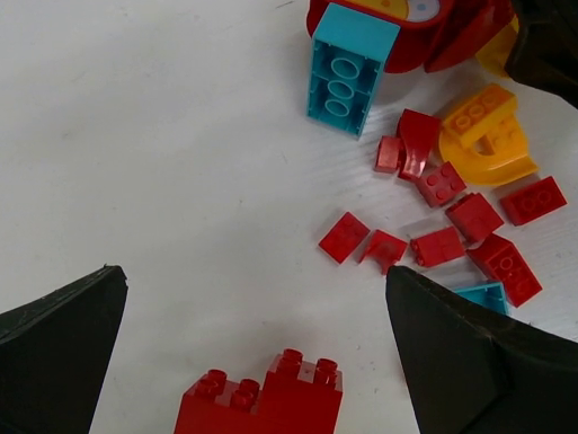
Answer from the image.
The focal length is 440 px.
The depth of the spot at pixel (554, 289) is 22.4 cm.
The depth of the spot at pixel (469, 265) is 22.9 cm.
The depth of the spot at pixel (194, 341) is 24.3 cm.
The depth of the spot at pixel (451, 147) is 22.7 cm.
